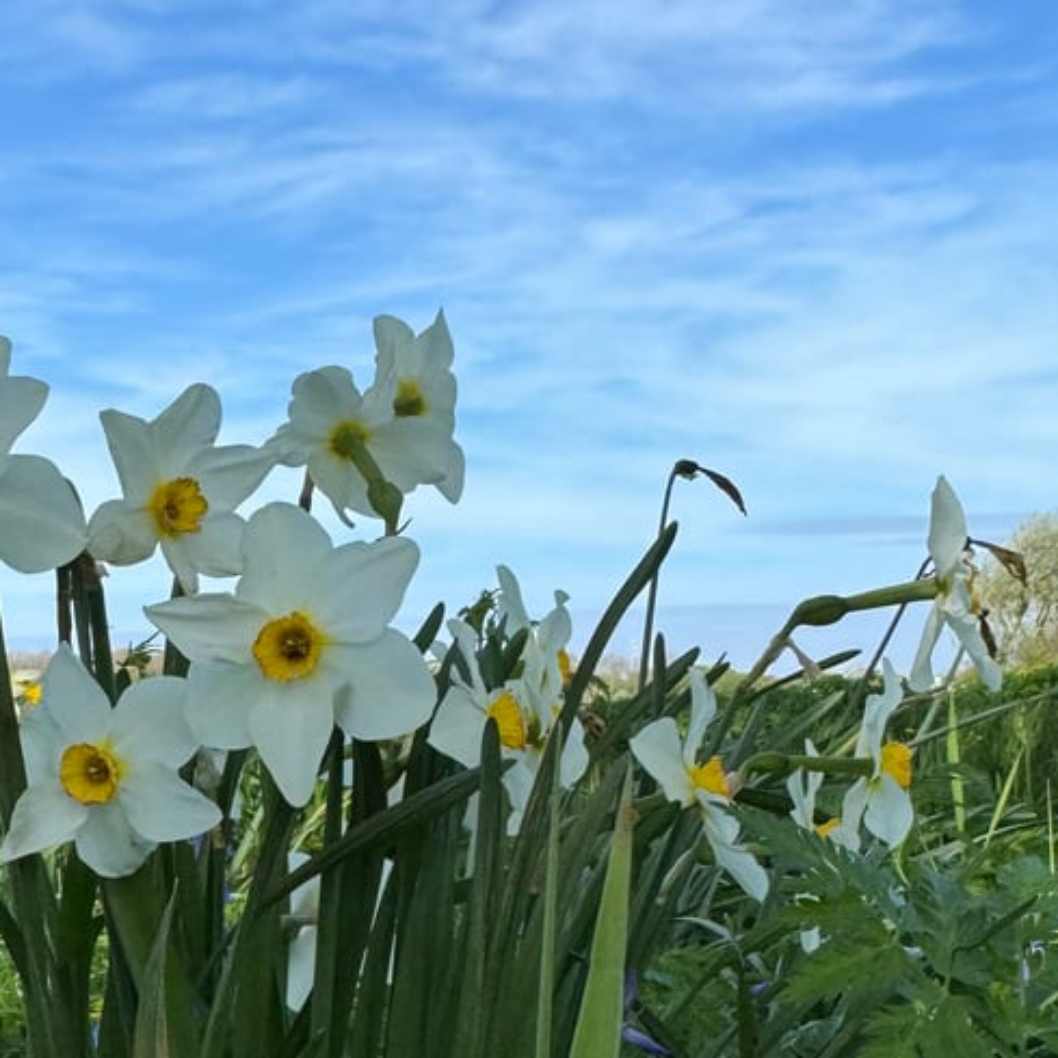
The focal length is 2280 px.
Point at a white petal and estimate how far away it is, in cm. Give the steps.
Position in the image: (293, 734)
Endpoints: (288, 801), (297, 680)
Size in the image = √((297 − 288)² + (801 − 680)²) = 121 px
Physical size ≈ 2.2 cm
Depth = focal length × physical size ÷ size in the image = 2280 × 2.2 ÷ 121 = 41.5 cm
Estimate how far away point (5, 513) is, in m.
0.415
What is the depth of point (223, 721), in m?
0.415
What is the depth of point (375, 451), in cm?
48.1
